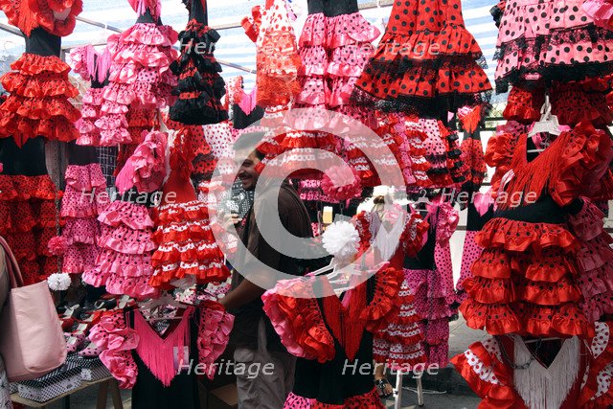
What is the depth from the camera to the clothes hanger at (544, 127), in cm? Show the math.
Edge pixels: (551, 104), (527, 152)
Real span across the view ~ 20.6 cm
Apparent span = sqrt((551 - 527)**2 + (152 - 104)**2) = 54 px
Focal length ~ 560 px
Distance from the camera = focal length * real span / apparent span = 560 * 20.6 / 54 = 213.6 cm
